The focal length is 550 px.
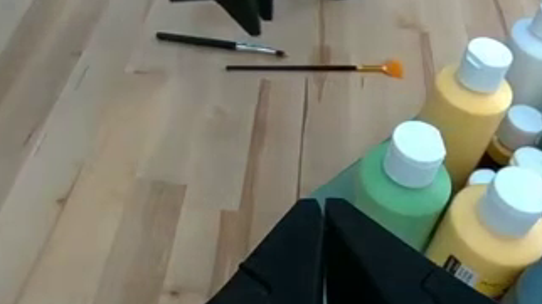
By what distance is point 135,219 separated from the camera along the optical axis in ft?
1.370

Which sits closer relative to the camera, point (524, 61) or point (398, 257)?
point (398, 257)

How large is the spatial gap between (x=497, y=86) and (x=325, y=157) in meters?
0.178

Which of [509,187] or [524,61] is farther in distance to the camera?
[524,61]

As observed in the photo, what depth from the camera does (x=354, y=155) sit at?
47.4cm

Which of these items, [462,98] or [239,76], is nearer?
[462,98]

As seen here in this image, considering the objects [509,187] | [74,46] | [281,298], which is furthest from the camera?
[74,46]

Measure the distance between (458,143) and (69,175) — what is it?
29.5 cm

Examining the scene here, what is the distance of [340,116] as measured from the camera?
504mm

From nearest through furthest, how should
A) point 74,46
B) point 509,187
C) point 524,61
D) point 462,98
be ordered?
point 509,187 → point 462,98 → point 524,61 → point 74,46

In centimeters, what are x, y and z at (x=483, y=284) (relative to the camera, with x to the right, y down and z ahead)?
(10.6, 6.6, 27.1)

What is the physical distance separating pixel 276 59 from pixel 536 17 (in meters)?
0.254

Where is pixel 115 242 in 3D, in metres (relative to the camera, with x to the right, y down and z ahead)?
(-0.113, 0.066, 0.404)

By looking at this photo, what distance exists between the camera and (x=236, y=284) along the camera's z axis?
0.071 m

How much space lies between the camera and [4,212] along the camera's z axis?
1.353 feet

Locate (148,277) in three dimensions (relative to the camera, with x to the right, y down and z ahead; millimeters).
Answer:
(-85, 88, 387)

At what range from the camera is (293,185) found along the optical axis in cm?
44.8

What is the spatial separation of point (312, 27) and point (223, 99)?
148mm

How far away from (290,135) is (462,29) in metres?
0.265

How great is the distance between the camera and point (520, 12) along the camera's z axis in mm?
637

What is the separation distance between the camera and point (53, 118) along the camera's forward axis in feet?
1.563

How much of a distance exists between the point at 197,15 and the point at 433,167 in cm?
39.0

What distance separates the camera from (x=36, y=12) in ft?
1.861
